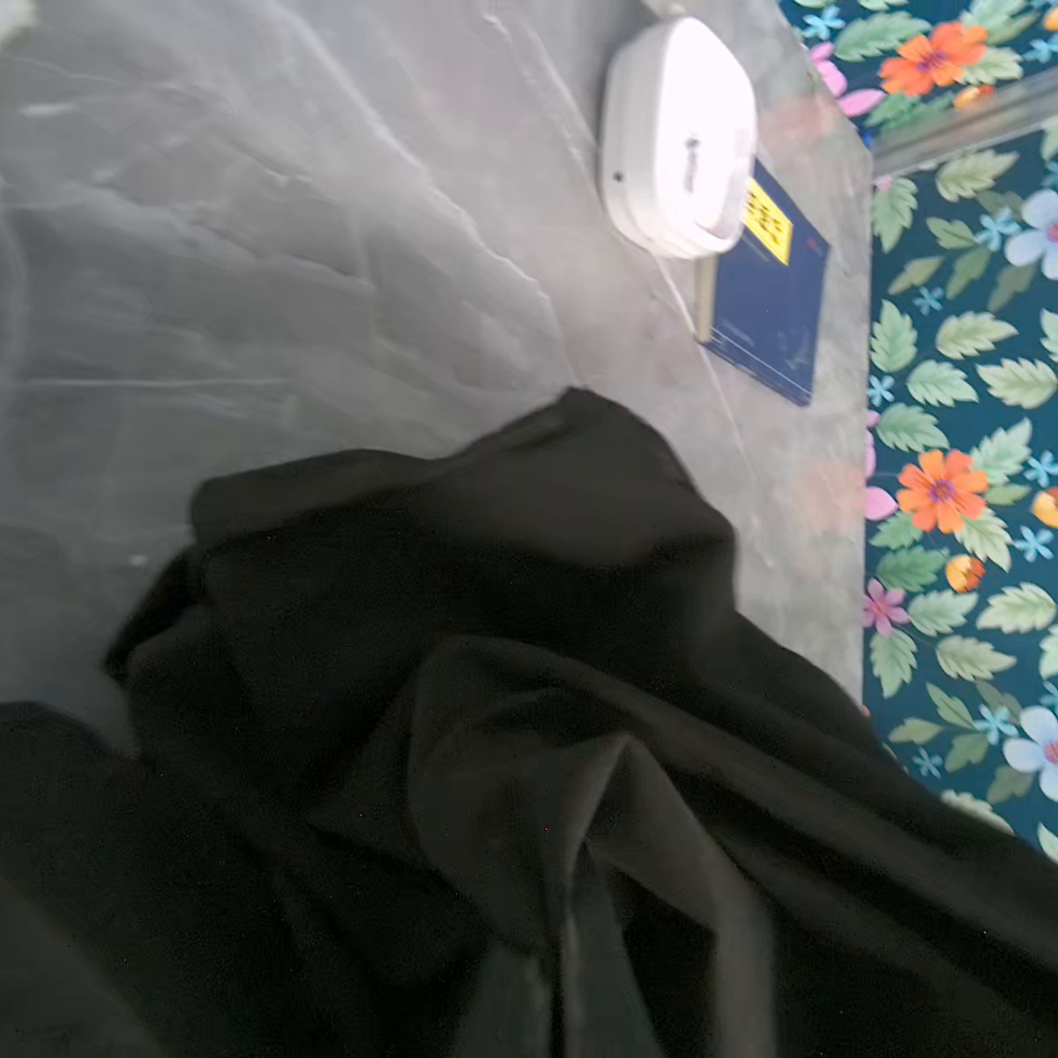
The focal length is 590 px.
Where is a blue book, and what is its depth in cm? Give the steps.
Pixel: (761, 284)
Edges: (751, 373), (773, 178)
Apparent span = √((773 - 751)² + (373 - 178)²) = 196 px
True span ≈ 13.7 cm
Distance = focal length × true span / apparent span = 590 × 13.7 / 196 = 41.2 cm
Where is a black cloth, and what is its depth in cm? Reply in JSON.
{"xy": [590, 916], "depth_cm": 7.4}
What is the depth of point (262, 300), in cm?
18.9
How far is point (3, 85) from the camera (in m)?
0.143
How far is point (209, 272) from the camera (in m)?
0.177
